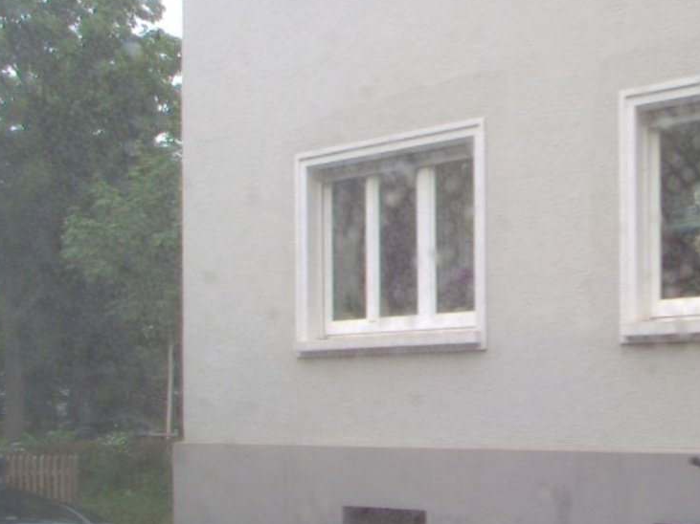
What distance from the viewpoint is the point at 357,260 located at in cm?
837

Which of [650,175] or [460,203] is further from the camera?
[460,203]

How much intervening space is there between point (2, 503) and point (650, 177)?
14.1 feet

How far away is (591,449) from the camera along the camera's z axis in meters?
6.00

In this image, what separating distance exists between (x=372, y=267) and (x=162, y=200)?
10.4m

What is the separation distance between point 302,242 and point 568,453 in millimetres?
2978

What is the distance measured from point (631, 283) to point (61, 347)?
95.1ft

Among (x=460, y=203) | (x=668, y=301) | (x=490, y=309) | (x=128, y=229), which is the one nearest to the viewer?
(x=668, y=301)

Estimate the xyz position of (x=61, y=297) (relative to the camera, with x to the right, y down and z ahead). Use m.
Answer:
(-8.90, 1.21, 31.88)

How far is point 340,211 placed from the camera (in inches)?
333

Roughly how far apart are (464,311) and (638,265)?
165 centimetres

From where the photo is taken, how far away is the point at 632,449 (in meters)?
5.81

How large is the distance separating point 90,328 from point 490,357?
28622 millimetres

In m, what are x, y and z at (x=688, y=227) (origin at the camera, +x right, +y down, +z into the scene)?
(2.37, -0.26, 6.41)

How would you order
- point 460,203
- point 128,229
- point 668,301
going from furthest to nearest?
point 128,229, point 460,203, point 668,301

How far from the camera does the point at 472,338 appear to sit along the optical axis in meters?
6.71

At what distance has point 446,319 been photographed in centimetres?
723

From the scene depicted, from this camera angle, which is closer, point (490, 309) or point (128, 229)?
point (490, 309)

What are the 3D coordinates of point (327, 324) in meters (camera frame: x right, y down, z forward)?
(-0.16, 0.51, 8.00)

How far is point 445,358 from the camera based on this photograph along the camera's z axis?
696cm

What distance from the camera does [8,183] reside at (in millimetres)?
25419

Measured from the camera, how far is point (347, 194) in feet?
27.8
